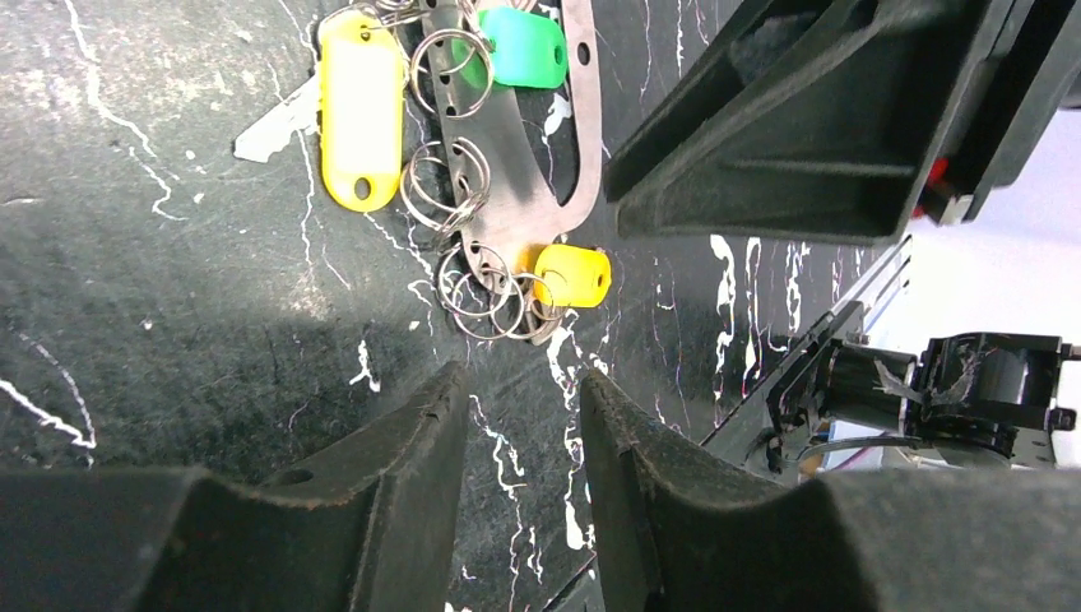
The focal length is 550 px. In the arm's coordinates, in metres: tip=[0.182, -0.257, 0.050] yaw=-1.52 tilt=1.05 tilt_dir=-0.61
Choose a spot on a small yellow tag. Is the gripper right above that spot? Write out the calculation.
Small yellow tag: at (362, 66)
Spot straight below the gripper: (439, 357)
Error right in the picture ~ -0.027 m
Error up in the picture ~ 0.080 m
Picture right, in the arm's axes = (cos(yaw), sin(yaw)) = (cos(-1.52), sin(-1.52)) = (0.051, -0.999)
Picture up, in the arm's axes = (-sin(yaw), cos(yaw)) = (0.999, 0.051)
Move = error right * picture right + error up * picture up = -0.027 * (0.051, -0.999) + 0.080 * (0.999, 0.051) = (0.079, 0.031) m
New position = tip + move = (0.182, -0.257) + (0.079, 0.031) = (0.261, -0.226) m
Length of the move = sqrt(0.079**2 + 0.031**2) = 0.085 m
Lined up (within 0.02 m)? 0.085 >= 0.02, so no
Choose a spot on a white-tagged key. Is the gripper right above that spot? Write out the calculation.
White-tagged key: at (264, 139)
Spot straight below the gripper: (439, 357)
Error right in the picture ~ -0.051 m
Error up in the picture ~ 0.061 m
Picture right, in the arm's axes = (cos(yaw), sin(yaw)) = (cos(-1.52), sin(-1.52)) = (0.051, -0.999)
Picture up, in the arm's axes = (-sin(yaw), cos(yaw)) = (0.999, 0.051)
Move = error right * picture right + error up * picture up = -0.051 * (0.051, -0.999) + 0.061 * (0.999, 0.051) = (0.058, 0.054) m
New position = tip + move = (0.182, -0.257) + (0.058, 0.054) = (0.240, -0.203) m
Length of the move = sqrt(0.058**2 + 0.054**2) = 0.079 m
Lined up (within 0.02 m)? 0.079 >= 0.02, so no
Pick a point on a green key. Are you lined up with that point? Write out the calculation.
Green key: at (527, 37)
Spot straight below the gripper: (439, 357)
Error right in the picture ~ 0.027 m
Error up in the picture ~ 0.101 m
Picture right, in the arm's axes = (cos(yaw), sin(yaw)) = (cos(-1.52), sin(-1.52)) = (0.051, -0.999)
Picture up, in the arm's axes = (-sin(yaw), cos(yaw)) = (0.999, 0.051)
Move = error right * picture right + error up * picture up = 0.027 * (0.051, -0.999) + 0.101 * (0.999, 0.051) = (0.102, -0.022) m
New position = tip + move = (0.182, -0.257) + (0.102, -0.022) = (0.284, -0.279) m
Length of the move = sqrt(0.102**2 + (-0.022)**2) = 0.104 m
Lined up (within 0.02 m)? 0.104 >= 0.02, so no
